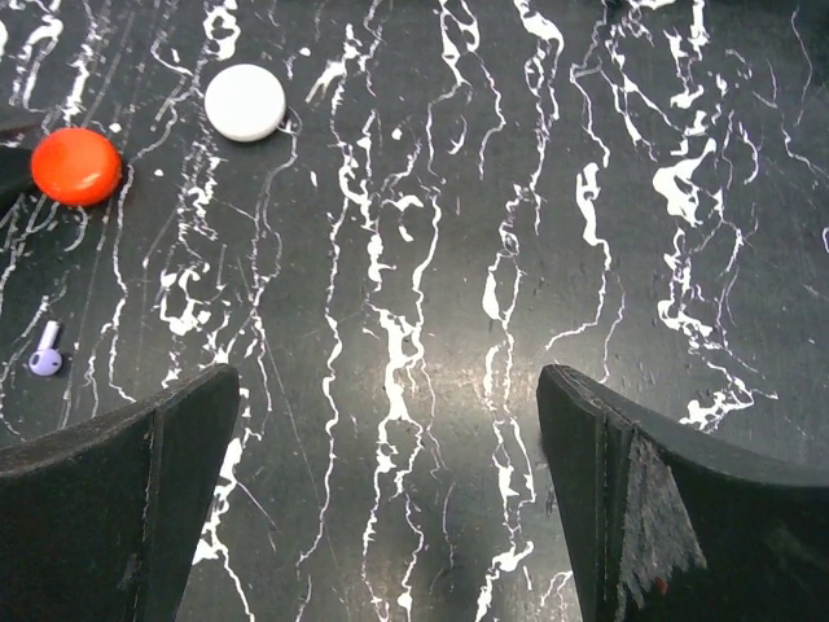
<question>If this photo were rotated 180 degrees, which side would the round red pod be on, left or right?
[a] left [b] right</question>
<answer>[b] right</answer>
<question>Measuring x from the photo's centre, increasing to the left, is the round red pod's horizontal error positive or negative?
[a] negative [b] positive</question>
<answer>[b] positive</answer>
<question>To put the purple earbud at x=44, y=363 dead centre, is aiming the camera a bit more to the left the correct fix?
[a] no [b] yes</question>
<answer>[b] yes</answer>
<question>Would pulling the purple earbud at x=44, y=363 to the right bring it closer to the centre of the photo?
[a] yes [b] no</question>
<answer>[a] yes</answer>
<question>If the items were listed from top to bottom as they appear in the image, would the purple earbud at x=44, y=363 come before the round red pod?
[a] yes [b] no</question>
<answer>[b] no</answer>
